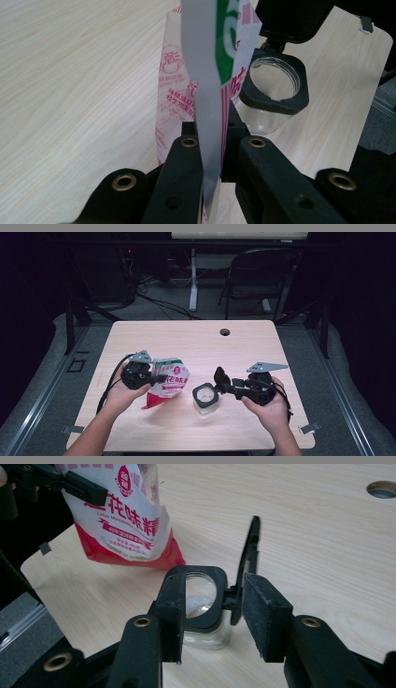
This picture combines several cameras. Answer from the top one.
Based on this photo, what's the distance between point column 145, row 64 and the raised lid near column 291, row 18? around 20.4 centimetres
Which is nearest the camera out of the raised lid near column 291, row 18 and the jar near column 273, row 91? the raised lid
Let me know the depth of point column 357, row 38. around 40.1 centimetres
Is it the case that point column 145, row 64 lies farther from the camera than point column 334, row 38? (Y/N) N
Is point column 63, row 141 farther from the camera than point column 127, row 18? (Y/N) N
